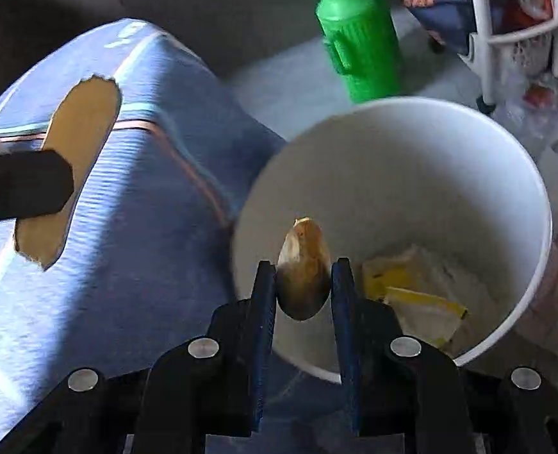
The spot at pixel 236,360 sits 0.083 m from the camera.
The extra depth of the spot at pixel 555,261 over the spot at pixel 33,364 is 0.303 m.
Of the spot at pixel 199,277 and the spot at pixel 484,320, the one in front from the camera's view is the spot at pixel 199,277.
The camera's distance to the spot at pixel 92,176 comes out to 0.196 m.
Along the camera's viewing axis, the spot at pixel 450,175 is 0.290 m out.
